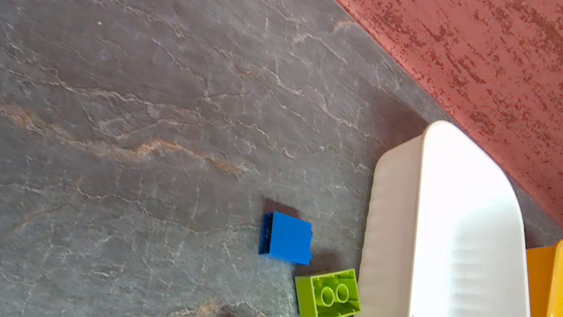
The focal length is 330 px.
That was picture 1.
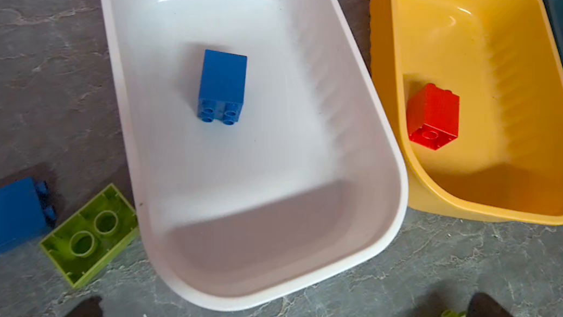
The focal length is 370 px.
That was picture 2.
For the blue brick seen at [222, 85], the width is 3.2 centimeters.
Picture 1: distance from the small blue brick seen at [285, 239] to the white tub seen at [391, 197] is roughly 11.4 centimeters
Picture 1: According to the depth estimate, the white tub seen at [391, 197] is 29.6 centimeters from the camera.
